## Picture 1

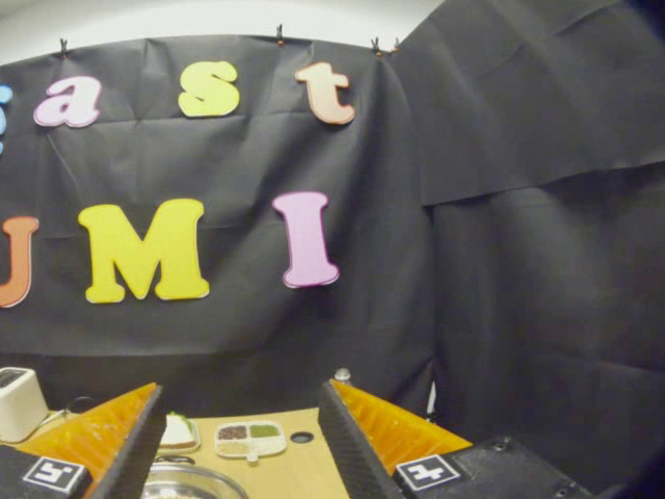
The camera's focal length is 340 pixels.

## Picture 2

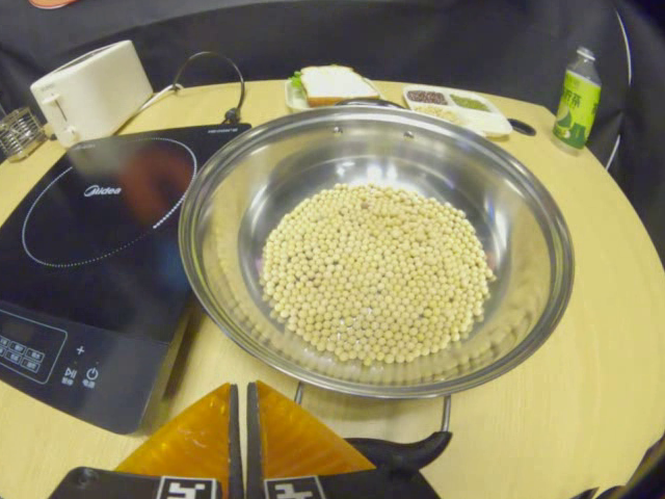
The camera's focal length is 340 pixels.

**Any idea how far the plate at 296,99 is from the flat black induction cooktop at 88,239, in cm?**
39 cm

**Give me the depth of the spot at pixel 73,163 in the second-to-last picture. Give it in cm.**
76 cm

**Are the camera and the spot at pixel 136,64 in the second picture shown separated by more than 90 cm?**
No

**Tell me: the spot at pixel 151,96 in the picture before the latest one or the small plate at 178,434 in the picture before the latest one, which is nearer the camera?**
The small plate at 178,434 in the picture before the latest one

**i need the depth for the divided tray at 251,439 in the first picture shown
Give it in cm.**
63 cm

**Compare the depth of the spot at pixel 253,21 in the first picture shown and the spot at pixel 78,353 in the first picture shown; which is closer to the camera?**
The spot at pixel 78,353 in the first picture shown

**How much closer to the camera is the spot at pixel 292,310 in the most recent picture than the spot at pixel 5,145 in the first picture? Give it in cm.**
40 cm

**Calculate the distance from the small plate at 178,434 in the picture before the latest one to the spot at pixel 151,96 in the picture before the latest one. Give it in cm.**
112 cm

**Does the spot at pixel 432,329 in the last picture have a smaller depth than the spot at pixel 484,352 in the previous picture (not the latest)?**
Yes

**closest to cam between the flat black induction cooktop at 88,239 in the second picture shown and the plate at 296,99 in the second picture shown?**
The flat black induction cooktop

